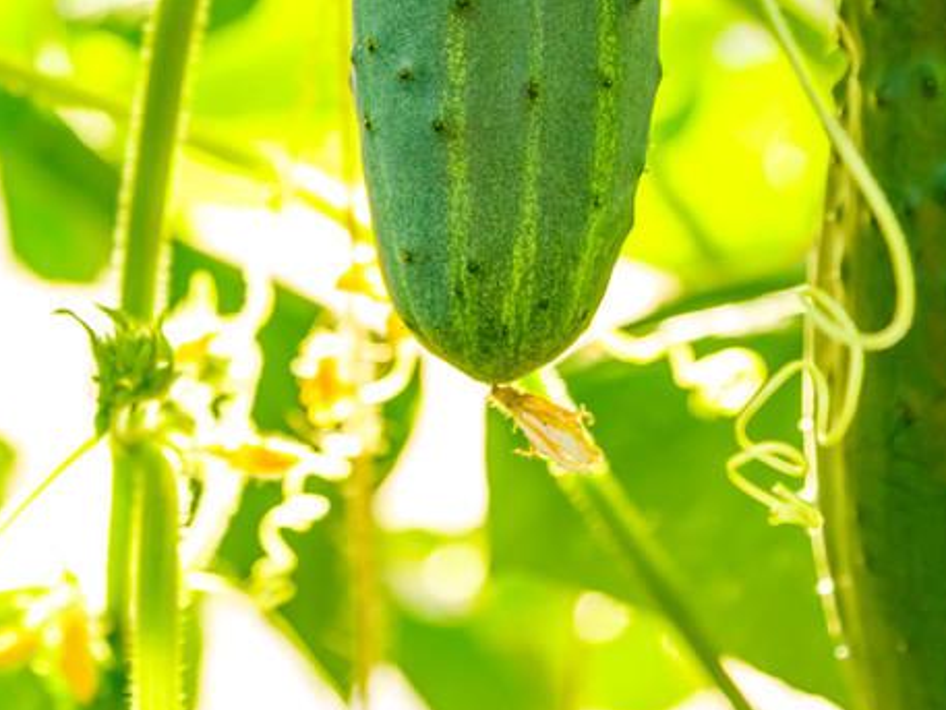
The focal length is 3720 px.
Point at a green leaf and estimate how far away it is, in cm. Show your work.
Pixel: (682, 516)
Edge pixels: (491, 412), (843, 679)
Size in the image = sqrt((843 - 491)**2 + (679 - 412)**2) = 442 px
Real size ~ 7.6 cm
Depth = focal length * real size / size in the image = 3720 * 7.6 / 442 = 64.0 cm
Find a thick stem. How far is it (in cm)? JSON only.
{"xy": [164, 145], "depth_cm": 54.7}
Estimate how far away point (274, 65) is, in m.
0.809
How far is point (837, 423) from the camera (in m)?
0.515
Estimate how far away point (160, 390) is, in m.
0.541
